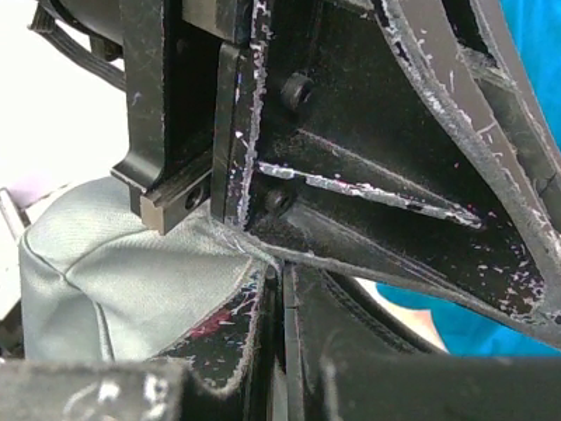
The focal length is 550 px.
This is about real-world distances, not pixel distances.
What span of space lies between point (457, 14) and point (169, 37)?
5.7 centimetres

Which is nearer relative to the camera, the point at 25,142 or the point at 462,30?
the point at 462,30

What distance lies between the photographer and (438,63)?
90 mm

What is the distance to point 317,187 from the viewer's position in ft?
0.43

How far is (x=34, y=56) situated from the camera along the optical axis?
2.408 ft

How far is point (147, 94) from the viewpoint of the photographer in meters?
0.11

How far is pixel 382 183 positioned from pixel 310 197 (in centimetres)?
2.3

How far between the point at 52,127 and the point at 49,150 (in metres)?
0.04

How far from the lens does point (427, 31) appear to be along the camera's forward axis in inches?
3.47

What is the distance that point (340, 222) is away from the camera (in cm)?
13.3

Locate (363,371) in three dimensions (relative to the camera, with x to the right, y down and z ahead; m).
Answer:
(0.005, 0.010, 0.035)

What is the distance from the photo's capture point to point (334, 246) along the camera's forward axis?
130 mm

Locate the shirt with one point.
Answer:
(117,265)

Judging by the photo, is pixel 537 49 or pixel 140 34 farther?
pixel 537 49

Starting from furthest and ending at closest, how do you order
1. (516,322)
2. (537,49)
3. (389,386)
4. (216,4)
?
(537,49) > (516,322) > (216,4) > (389,386)

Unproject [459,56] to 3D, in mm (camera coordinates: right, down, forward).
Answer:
(32, -27, 95)

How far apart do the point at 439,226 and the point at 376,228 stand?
15mm

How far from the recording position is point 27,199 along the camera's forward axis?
33.77 inches
